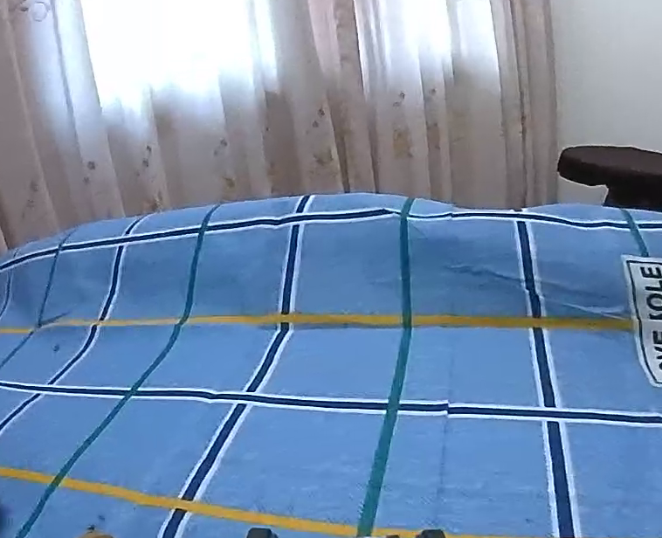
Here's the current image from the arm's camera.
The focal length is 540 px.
Depth ordering question: the spot at pixel (x=72, y=362) in front of the spot at pixel (x=288, y=82) relative to the camera?
=> Yes
Work out how far the spot at pixel (x=1, y=348) is from the camera's viewpoint. Measure in cm. Use a full sentence.
=> The depth at the spot at pixel (x=1, y=348) is 38.7 centimeters.
depth of the spot at pixel (x=1, y=158)
Measure in cm. Use a full sentence.
=> The distance between the lens and the spot at pixel (x=1, y=158) is 92.8 centimeters.
Say how far the spot at pixel (x=611, y=152) is from the spot at pixel (x=1, y=158). Measure in cm. Use a full sentence.
=> The straight-line distance between the spot at pixel (x=611, y=152) and the spot at pixel (x=1, y=158) is 197.7 centimeters.
Is the spot at pixel (x=209, y=355) farther from the camera than the spot at pixel (x=611, y=152), or is it the other way around? Use a full sentence.
=> Between the spot at pixel (x=209, y=355) and the spot at pixel (x=611, y=152), the object deeper in the scene is the spot at pixel (x=611, y=152).
How far back from the lens is the spot at pixel (x=231, y=193)? Measure in cm. Use a full sentence.
=> The range from the camera to the spot at pixel (x=231, y=193) is 131.6 centimeters.
how far between the spot at pixel (x=288, y=82) and the spot at pixel (x=72, y=362)
Measure in cm. Use a full sentence.
=> The vector from the spot at pixel (x=288, y=82) to the spot at pixel (x=72, y=362) has a length of 116.2 centimeters.
How far is it from the spot at pixel (x=1, y=348) over to the spot at pixel (x=209, y=355)? Measure in cm. Use a full sentence.
=> The spot at pixel (x=1, y=348) and the spot at pixel (x=209, y=355) are 21.2 centimeters apart.
